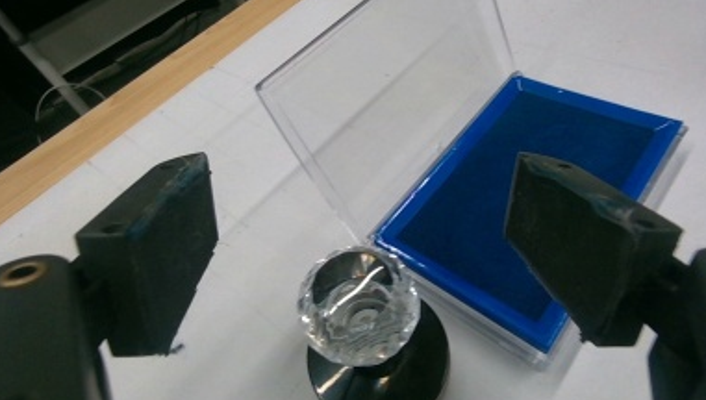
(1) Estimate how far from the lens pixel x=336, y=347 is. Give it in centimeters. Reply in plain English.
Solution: 10.7cm.
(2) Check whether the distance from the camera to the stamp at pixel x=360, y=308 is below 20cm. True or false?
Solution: true
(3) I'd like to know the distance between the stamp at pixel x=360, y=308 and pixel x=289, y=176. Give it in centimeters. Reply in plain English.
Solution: About 14.4cm, straight-line.
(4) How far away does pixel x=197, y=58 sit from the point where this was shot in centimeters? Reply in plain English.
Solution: Roughly 38.1cm.
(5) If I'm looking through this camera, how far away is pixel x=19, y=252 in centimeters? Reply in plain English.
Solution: About 24.1cm from the camera.
